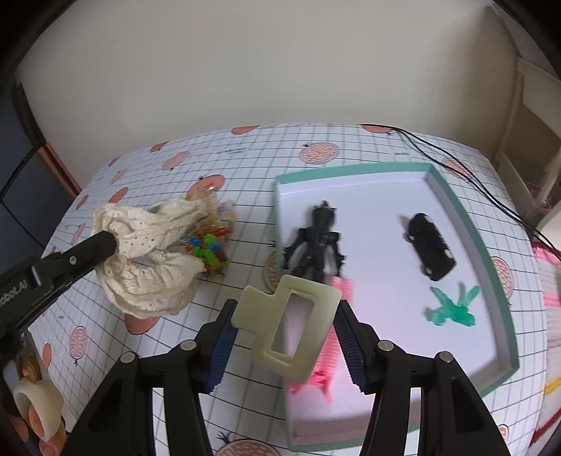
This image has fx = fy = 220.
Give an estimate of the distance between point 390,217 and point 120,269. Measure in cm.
Close to 27.4 cm.

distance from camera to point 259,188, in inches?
Roughly 12.1 in from the viewpoint.

